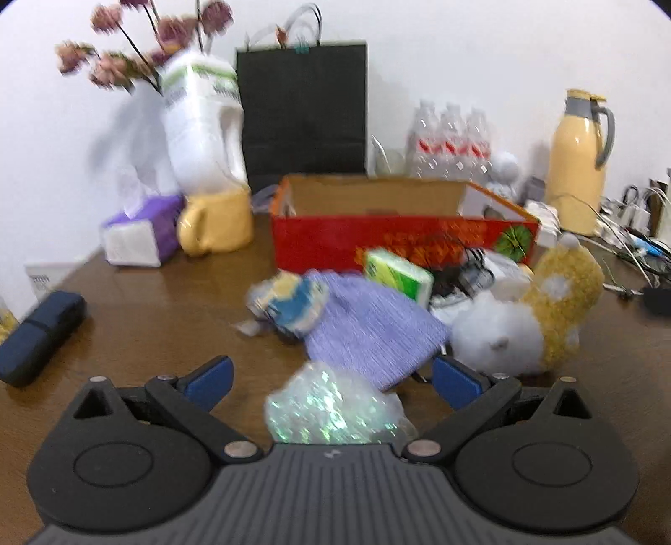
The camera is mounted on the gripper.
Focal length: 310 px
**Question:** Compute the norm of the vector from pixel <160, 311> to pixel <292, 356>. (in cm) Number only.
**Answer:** 16

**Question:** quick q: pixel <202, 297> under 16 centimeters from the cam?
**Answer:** Nope

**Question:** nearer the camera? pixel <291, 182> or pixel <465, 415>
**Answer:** pixel <465, 415>

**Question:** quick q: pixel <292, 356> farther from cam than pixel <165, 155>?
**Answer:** Nope

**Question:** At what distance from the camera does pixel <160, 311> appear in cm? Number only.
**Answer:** 29

